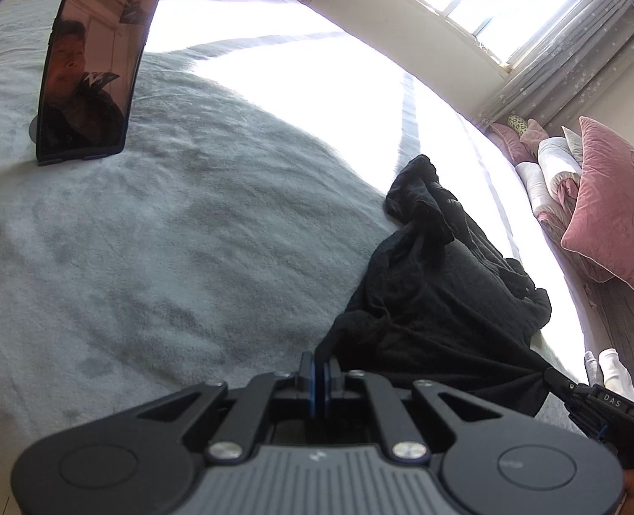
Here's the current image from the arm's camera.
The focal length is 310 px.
Of the grey-green bed cover near (x=172, y=240) and the black garment near (x=438, y=308), the one with the larger depth is the black garment.
For the spot at (x=293, y=294) versus the spot at (x=51, y=290), the deeper object is the spot at (x=293, y=294).
The phone near (x=89, y=73) has a depth from the camera of 5.6 inches.
In camera coordinates, the spot at (x=562, y=307) has a depth of 21.6 inches.
The nearer to the camera, of the spot at (x=110, y=53) and the spot at (x=478, y=408), is the spot at (x=478, y=408).
In the comparison between the spot at (x=364, y=450) and the spot at (x=414, y=151), the closer to the camera is the spot at (x=364, y=450).
